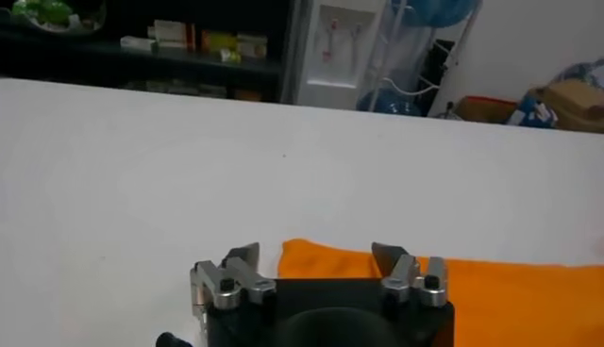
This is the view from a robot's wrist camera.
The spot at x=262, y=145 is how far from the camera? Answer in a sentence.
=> Relative to the camera, the spot at x=262, y=145 sits at a depth of 34.3 cm.
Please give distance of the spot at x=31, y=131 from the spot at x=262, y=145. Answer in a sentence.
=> The spot at x=31, y=131 and the spot at x=262, y=145 sit about 22.3 cm from each other.
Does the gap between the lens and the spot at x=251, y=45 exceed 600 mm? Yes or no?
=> Yes.
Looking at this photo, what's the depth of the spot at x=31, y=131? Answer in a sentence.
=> Along the camera's viewing axis, the spot at x=31, y=131 is 29.8 cm out.
